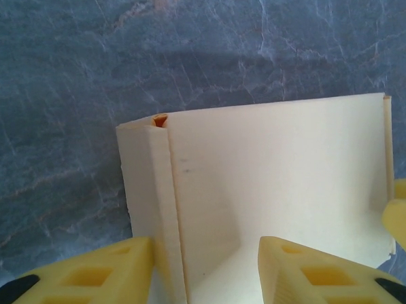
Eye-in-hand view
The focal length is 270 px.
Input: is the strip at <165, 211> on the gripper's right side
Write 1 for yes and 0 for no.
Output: 0
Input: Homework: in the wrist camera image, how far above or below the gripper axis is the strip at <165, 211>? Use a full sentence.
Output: The end-effector-frame vertical offset from the gripper line to the strip at <165, 211> comes out to 1.7 cm up.
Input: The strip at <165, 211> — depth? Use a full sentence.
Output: The range from the camera to the strip at <165, 211> is 8.5 cm.
